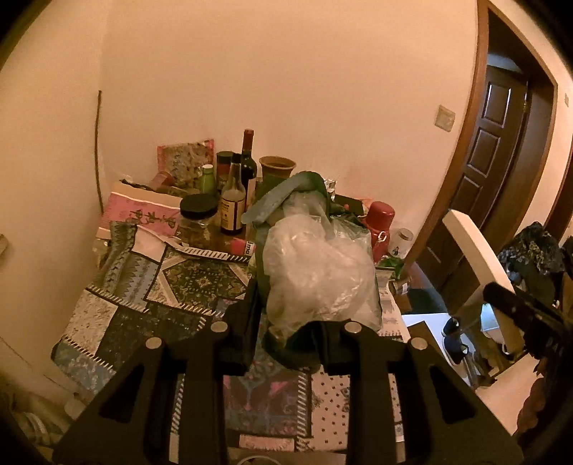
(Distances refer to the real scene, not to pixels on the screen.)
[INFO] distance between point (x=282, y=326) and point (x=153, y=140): 81 centimetres
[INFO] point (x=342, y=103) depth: 59 centimetres
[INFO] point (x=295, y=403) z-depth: 28 centimetres
